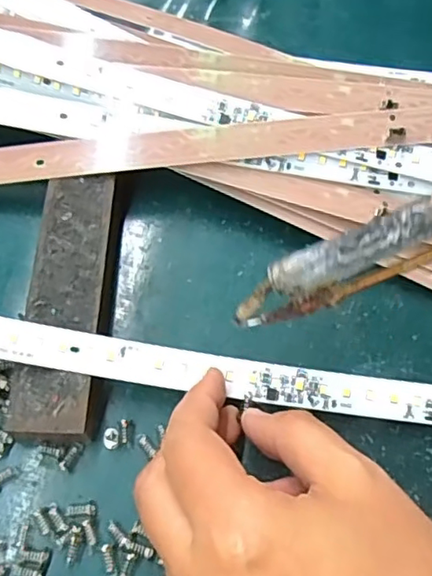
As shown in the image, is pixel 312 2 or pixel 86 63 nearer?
pixel 86 63

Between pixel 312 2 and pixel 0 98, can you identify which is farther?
pixel 312 2

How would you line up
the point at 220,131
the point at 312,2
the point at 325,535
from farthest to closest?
the point at 312,2 > the point at 220,131 > the point at 325,535

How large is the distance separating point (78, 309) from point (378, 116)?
16.6cm

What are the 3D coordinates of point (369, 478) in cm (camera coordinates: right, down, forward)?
(4.9, 6.1, 19.0)

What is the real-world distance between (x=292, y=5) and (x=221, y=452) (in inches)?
11.56

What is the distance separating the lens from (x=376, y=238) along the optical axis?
0.19 m

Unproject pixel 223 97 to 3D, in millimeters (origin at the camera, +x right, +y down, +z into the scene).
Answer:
(4, -92, 289)

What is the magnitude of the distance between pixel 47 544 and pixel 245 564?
0.10 metres

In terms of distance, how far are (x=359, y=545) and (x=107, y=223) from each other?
6.91 inches

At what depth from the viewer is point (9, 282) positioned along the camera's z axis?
0.921 feet

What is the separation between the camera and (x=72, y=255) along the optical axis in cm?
26.6

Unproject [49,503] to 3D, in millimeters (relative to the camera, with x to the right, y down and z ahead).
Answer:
(-67, 86, 237)

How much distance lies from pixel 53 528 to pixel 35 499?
0.048ft

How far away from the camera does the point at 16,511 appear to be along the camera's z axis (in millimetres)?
236

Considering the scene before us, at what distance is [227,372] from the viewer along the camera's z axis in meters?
0.25

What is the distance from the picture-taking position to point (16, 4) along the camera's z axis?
311 mm

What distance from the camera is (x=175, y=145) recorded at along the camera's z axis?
0.28 m

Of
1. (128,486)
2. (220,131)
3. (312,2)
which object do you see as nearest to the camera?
(128,486)

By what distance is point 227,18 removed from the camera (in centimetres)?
35.9

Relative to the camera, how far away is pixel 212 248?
291 millimetres

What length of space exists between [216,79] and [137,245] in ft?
0.30

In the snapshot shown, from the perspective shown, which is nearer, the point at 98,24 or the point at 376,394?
the point at 376,394
